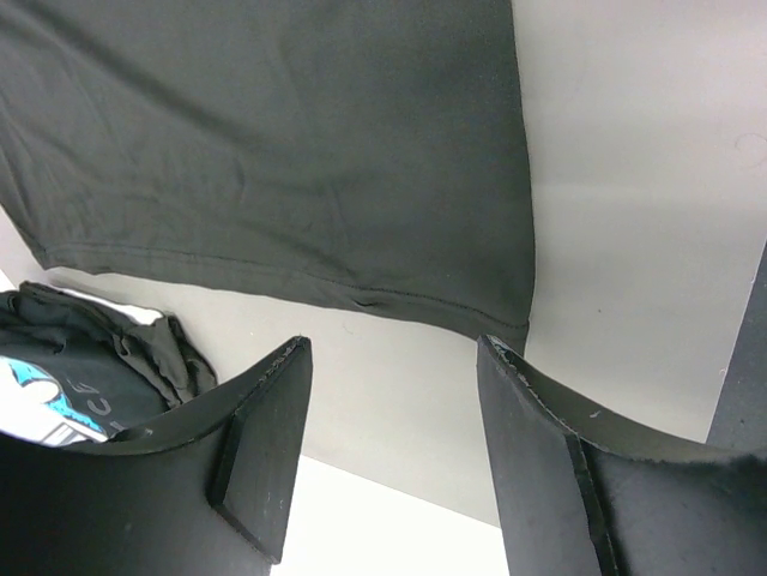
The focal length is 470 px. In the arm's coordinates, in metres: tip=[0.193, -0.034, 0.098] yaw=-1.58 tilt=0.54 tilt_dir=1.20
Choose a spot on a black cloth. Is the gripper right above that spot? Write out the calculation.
Black cloth: at (324, 153)
Spot straight below the gripper: (487, 225)
Gap right in the image ≈ -0.084 m
Gap up in the image ≈ 0.018 m
Image right, in the arm's axes = (cos(yaw), sin(yaw)) = (cos(-1.58), sin(-1.58)) = (-0.009, -1.000)
Image up, in the arm's axes = (-sin(yaw), cos(yaw)) = (1.000, -0.009)
Move = gap right * image right + gap up * image up = -0.084 * (-0.009, -1.000) + 0.018 * (1.000, -0.009) = (0.019, 0.084) m
Goal = tip + move = (0.193, -0.034) + (0.019, 0.084) = (0.212, 0.050) m
Length of the move = sqrt(0.019^2 + 0.084^2) = 0.086 m
Lined up (within 0.02 m)? 0.086 >= 0.02, so no
